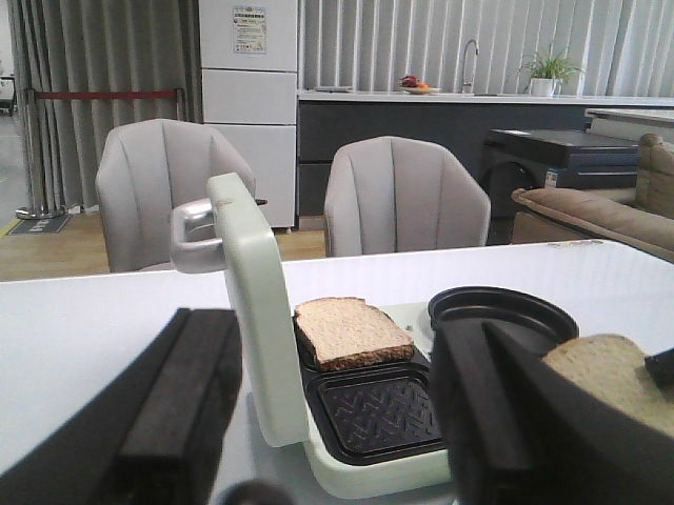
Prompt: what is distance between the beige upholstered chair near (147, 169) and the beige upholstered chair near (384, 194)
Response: 29.7 inches

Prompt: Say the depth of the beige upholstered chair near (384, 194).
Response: 58.4 inches

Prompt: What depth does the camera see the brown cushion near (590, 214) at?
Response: 67.2 inches

